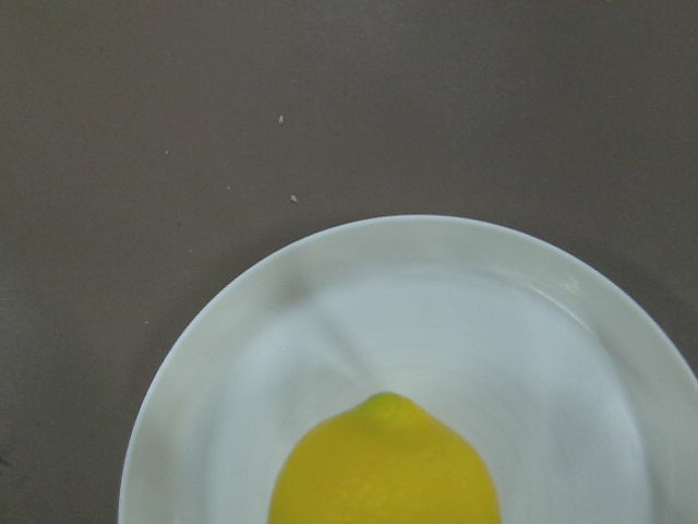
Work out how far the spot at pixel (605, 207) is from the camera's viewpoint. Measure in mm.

Approx. 174 mm

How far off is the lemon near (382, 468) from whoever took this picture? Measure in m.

Approx. 0.150 m

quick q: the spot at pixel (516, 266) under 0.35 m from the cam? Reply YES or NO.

YES

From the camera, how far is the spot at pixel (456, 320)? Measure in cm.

Approx. 16.8 cm

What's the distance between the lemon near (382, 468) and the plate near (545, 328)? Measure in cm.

Approx. 6.9 cm

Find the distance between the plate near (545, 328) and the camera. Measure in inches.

Approx. 6.5 in

